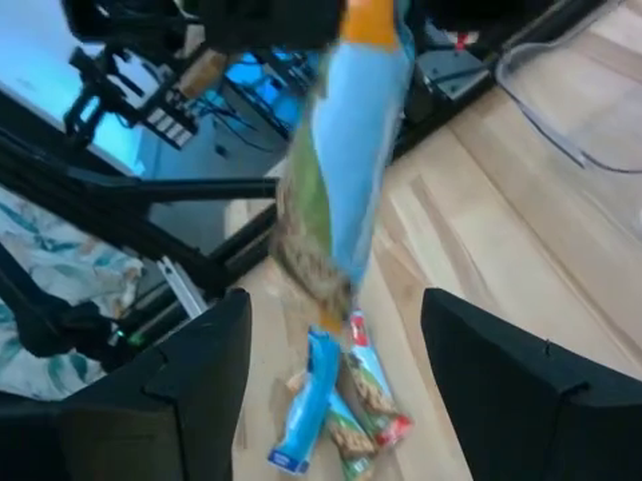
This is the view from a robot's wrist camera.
Can you measure the spot at pixel (232, 334) to the spot at pixel (79, 307)? Give it in mm. Number only. Answer: 692
Can you measure the spot at pixel (312, 46) to the spot at pixel (16, 353)? Give it in mm. Number only. Answer: 2937
Can you measure the spot at pixel (22, 361) to the spot at pixel (577, 67)? Give it in mm. Number only. Answer: 2896
Can you see whether the spot at pixel (22, 361) or the spot at pixel (232, 334) is farther from the camera? Answer: spot at pixel (22, 361)
